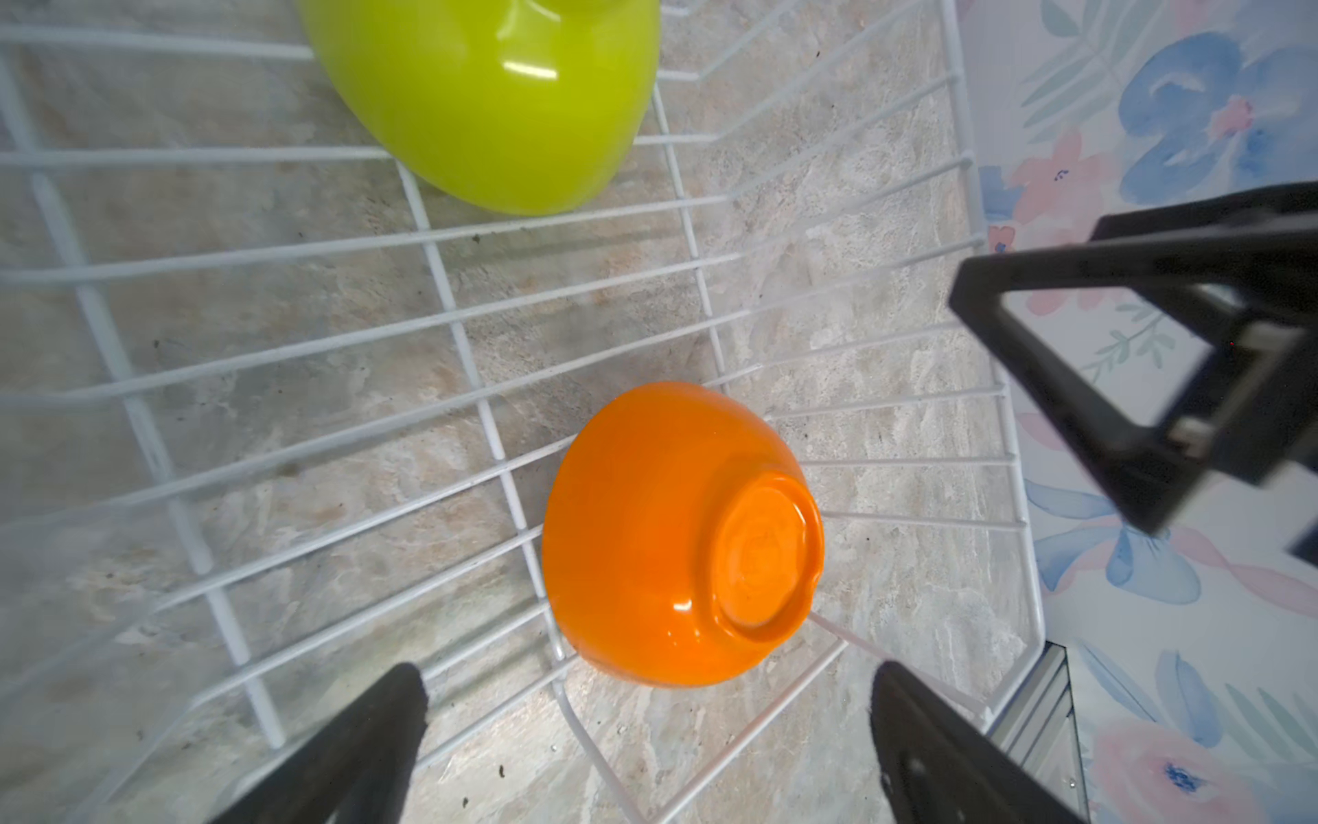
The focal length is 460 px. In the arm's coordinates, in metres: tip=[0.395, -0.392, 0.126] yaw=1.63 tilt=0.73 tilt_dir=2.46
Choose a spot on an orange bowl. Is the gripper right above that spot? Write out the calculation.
Orange bowl: pixel (684, 530)
Going straight down, the gripper lands at: (504, 570)
Error right in the picture ≈ 0.033 m
Error up in the picture ≈ 0.023 m
Picture right, in the arm's axes = (cos(yaw), sin(yaw)) = (cos(1.63), sin(1.63)) = (-0.059, 0.998)
Picture up, in the arm's axes = (-sin(yaw), cos(yaw)) = (-0.998, -0.059)
Move = error right * picture right + error up * picture up = 0.033 * (-0.059, 0.998) + 0.023 * (-0.998, -0.059) = (-0.025, 0.032) m
Target = tip + move = (0.395, -0.392) + (-0.025, 0.032) = (0.370, -0.360) m
Distance to move = sqrt((-0.025)^2 + 0.032^2) = 0.041 m
Lined up (within 0.02 m)? 0.041 >= 0.02, so no
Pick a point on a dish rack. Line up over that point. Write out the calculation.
Dish rack: pixel (144, 482)
Going straight down, the gripper lands at: (504, 570)
Error right in the picture ≈ -0.104 m
Error up in the picture ≈ 0.037 m
Picture right, in the arm's axes = (cos(yaw), sin(yaw)) = (cos(1.63), sin(1.63)) = (-0.059, 0.998)
Picture up, in the arm's axes = (-sin(yaw), cos(yaw)) = (-0.998, -0.059)
Move = error right * picture right + error up * picture up = -0.104 * (-0.059, 0.998) + 0.037 * (-0.998, -0.059) = (-0.031, -0.106) m
Target = tip + move = (0.395, -0.392) + (-0.031, -0.106) = (0.364, -0.498) m
Distance to move = sqrt((-0.031)^2 + (-0.106)^2) = 0.110 m
Lined up before the move (within 0.02 m)? 0.110 >= 0.02, so no
